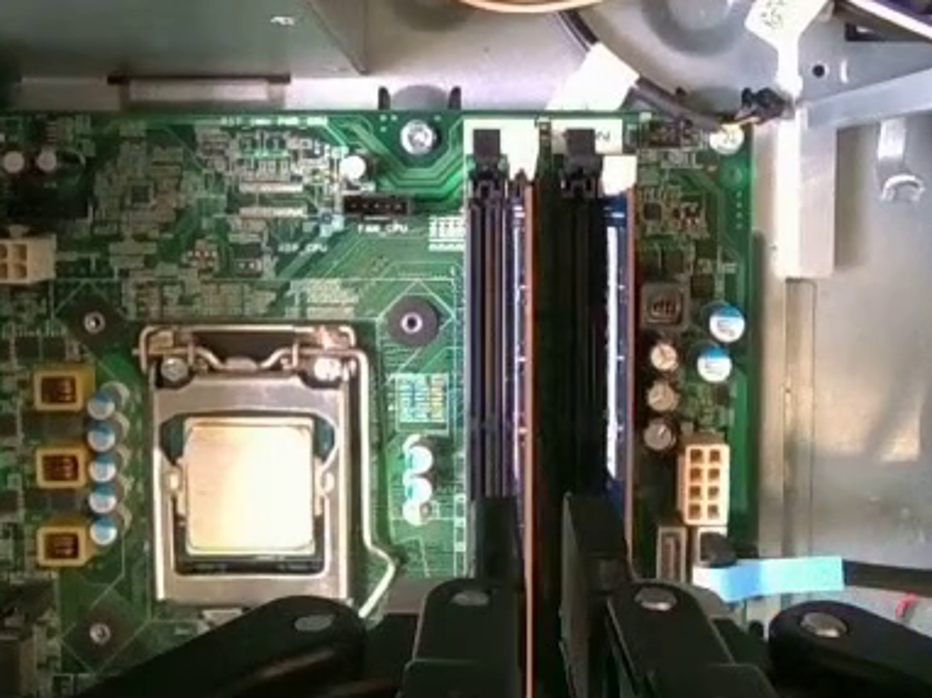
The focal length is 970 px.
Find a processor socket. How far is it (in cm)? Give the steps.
Position in the image: (257, 403)
Opposite edges: (154, 467), (359, 467)
Apparent span = 359 - 154 = 205 px
Real span: about 4.7 cm
Distance = focal length * real span / apparent span = 970 * 4.7 / 205 = 22.2 cm
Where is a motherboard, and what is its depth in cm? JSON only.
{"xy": [62, 386], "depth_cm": 22.2}
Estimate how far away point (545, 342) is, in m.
0.215
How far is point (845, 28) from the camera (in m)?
0.231
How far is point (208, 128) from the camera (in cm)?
22.5
